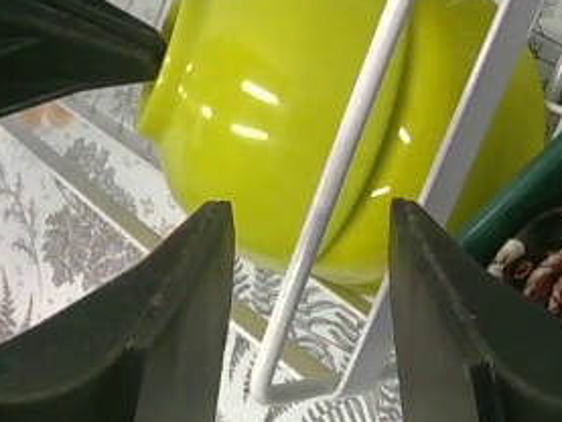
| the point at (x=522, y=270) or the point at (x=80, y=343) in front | the point at (x=80, y=343) |
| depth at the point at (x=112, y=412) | 69mm |
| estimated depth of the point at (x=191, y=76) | 226mm |
